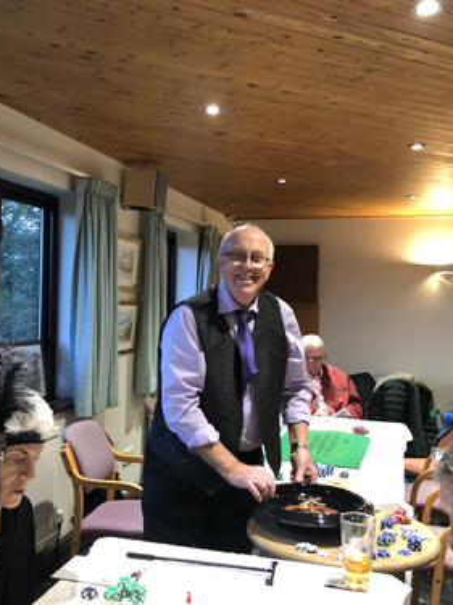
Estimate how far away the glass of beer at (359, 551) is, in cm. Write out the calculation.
Edge pixels: (357, 511), (357, 590)
Physical size: about 18.0 cm
Apparent size = 590 - 511 = 79 px
Focal length: about 620 px
Distance = focal length * physical size / apparent size = 620 * 18.0 / 79 = 141.3 cm
